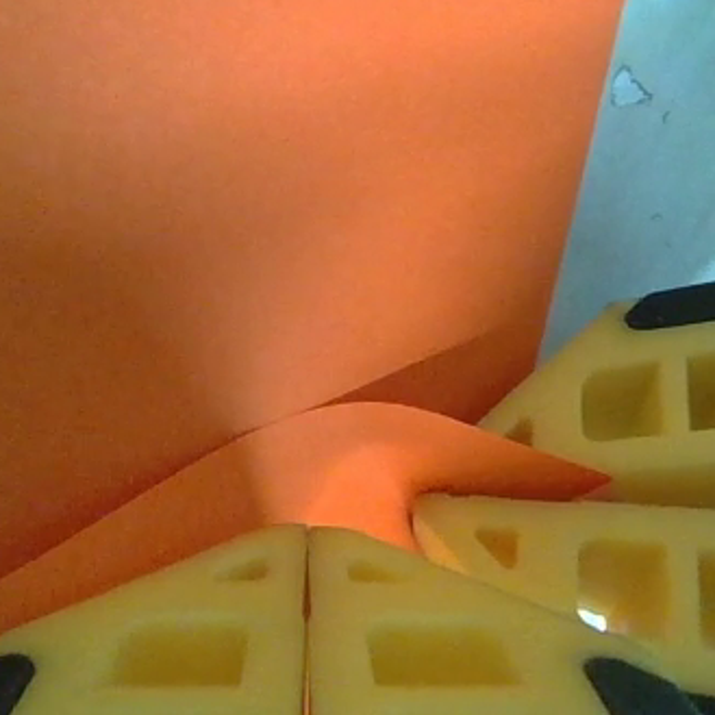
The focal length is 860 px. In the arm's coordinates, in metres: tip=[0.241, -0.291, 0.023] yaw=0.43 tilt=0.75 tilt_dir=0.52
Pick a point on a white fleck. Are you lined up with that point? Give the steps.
White fleck: at (626, 92)
Going straight down, the gripper lands at: (259, 531)
Gap right in the image ≈ 0.068 m
Gap up in the image ≈ 0.043 m
Image right, in the arm's axes = (cos(yaw), sin(yaw)) = (cos(0.43), sin(0.43)) = (0.909, 0.417)
Image up, in the arm's axes = (-sin(yaw), cos(yaw)) = (-0.417, 0.909)
Move = gap right × image right + gap up × image up = 0.068 × (0.909, 0.417) + 0.043 × (-0.417, 0.909) = (0.044, 0.067) m
Goal = tip + move = (0.241, -0.291) + (0.044, 0.067) = (0.285, -0.224) m
Distance to move = √(0.044² + 0.067²) = 0.080 m
Lined up (within 0.02 m)? 0.080 ≥ 0.02, so no
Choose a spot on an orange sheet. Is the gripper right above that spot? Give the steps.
Orange sheet: at (114, 92)
Going straight down, the gripper lands at: (259, 531)
Gap right in the image ≈ -0.014 m
Gap up in the image ≈ 0.053 m
Image right, in the arm's axes = (cos(yaw), sin(yaw)) = (cos(0.43), sin(0.43)) = (0.909, 0.417)
Image up, in the arm's axes = (-sin(yaw), cos(yaw)) = (-0.417, 0.909)
Move = gap right × image right + gap up × image up = -0.014 × (0.909, 0.417) + 0.053 × (-0.417, 0.909) = (-0.035, 0.042) m
Goal = tip + move = (0.241, -0.291) + (-0.035, 0.042) = (0.206, -0.249) m
Distance to move = √((-0.035)² + 0.042²) = 0.055 m
Lined up (within 0.02 m)? 0.055 ≥ 0.02, so no
